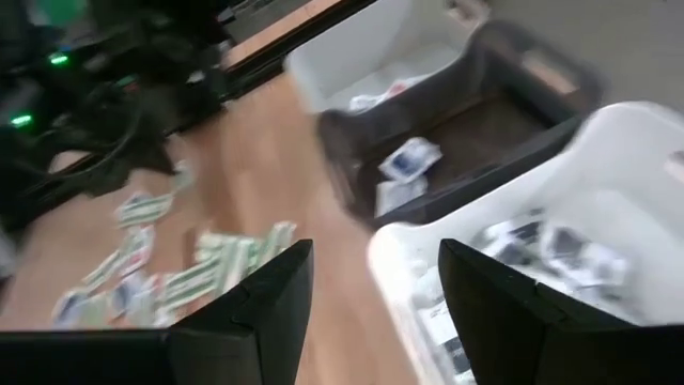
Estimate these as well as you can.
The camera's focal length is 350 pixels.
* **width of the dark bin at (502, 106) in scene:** 19.9 centimetres
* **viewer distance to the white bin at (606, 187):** 25.7 centimetres
